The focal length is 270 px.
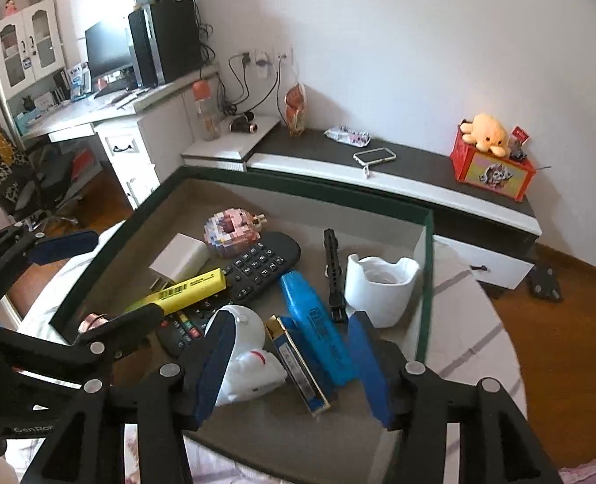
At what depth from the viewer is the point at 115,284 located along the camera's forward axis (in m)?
0.22

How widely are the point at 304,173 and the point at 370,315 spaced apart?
780 mm

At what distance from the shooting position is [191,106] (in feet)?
3.15

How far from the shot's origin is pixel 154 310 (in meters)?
0.12

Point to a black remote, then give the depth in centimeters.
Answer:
(250, 265), 23.5 centimeters

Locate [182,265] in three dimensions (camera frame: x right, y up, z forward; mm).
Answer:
(-104, -21, 231)

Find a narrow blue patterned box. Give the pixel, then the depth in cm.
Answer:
(299, 371), 16.9 cm

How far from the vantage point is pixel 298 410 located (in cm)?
16.7

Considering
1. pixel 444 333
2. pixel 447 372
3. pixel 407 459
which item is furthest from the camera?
pixel 444 333

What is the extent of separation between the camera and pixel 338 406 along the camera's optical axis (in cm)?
16.7

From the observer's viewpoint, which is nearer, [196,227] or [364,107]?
[196,227]

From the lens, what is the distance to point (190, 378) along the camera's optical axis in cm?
7.2

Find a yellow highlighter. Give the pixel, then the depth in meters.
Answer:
(182, 291), 0.206 meters

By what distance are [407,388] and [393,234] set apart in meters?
0.20

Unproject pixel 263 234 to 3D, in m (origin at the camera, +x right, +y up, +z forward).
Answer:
(-0.036, 0.008, 0.283)

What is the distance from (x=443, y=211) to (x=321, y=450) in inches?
34.68

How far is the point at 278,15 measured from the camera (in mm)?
819

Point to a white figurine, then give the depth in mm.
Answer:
(247, 357), 151 mm

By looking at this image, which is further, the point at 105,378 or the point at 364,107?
the point at 364,107

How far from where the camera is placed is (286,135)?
112.2 cm

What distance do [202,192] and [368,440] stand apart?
0.980 ft

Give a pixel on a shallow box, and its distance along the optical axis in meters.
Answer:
(425, 256), 0.207 meters
